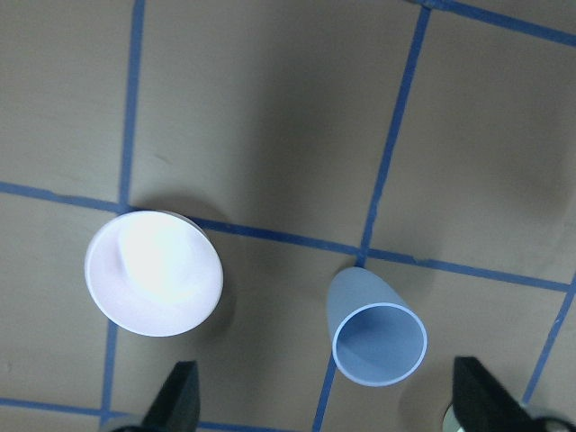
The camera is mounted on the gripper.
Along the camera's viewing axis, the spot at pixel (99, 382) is 49.5 centimeters out.
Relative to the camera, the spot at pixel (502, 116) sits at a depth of 46.7 centimeters.
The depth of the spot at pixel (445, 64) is 44.7 centimeters.
